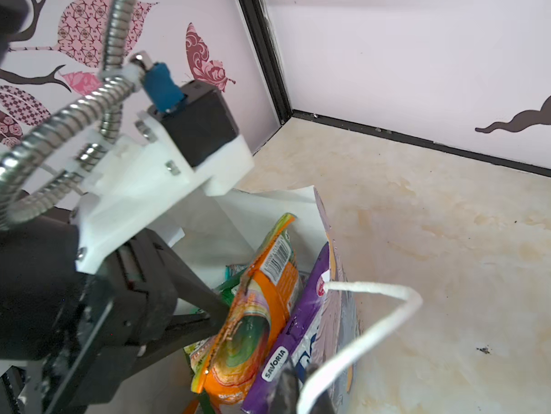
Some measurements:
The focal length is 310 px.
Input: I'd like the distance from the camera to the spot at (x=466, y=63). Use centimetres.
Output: 47.0 centimetres.
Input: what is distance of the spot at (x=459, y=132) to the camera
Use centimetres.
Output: 54.5 centimetres.
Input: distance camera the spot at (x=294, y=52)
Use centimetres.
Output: 69.2 centimetres.
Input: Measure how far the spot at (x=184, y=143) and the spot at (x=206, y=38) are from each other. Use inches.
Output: 22.6 inches.
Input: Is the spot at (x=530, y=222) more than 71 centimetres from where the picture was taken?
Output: No.
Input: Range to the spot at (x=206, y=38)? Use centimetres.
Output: 62.8 centimetres.
